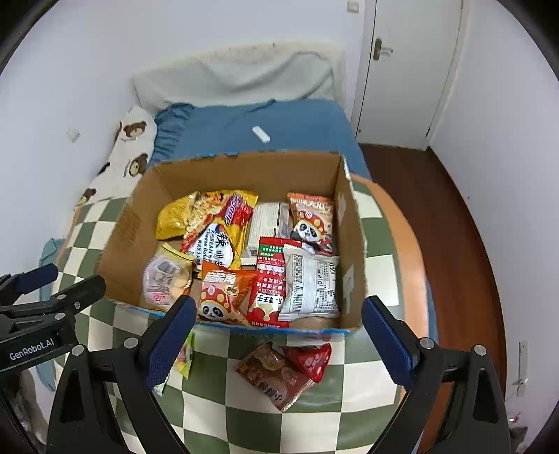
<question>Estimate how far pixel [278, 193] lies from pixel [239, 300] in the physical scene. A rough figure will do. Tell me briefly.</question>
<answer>Estimated: 0.20 m.</answer>
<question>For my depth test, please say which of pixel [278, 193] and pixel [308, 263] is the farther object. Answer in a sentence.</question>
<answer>That would be pixel [278, 193].</answer>
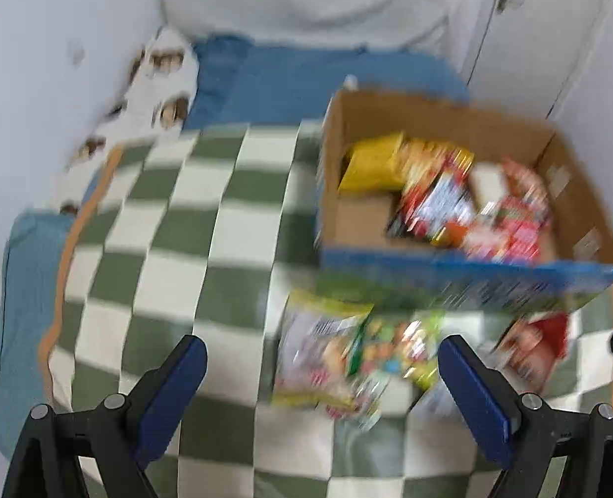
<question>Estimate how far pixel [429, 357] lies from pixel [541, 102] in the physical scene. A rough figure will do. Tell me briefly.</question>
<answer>Estimated: 2.19 m.</answer>
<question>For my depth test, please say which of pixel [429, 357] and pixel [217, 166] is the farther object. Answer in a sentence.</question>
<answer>That would be pixel [217, 166].</answer>
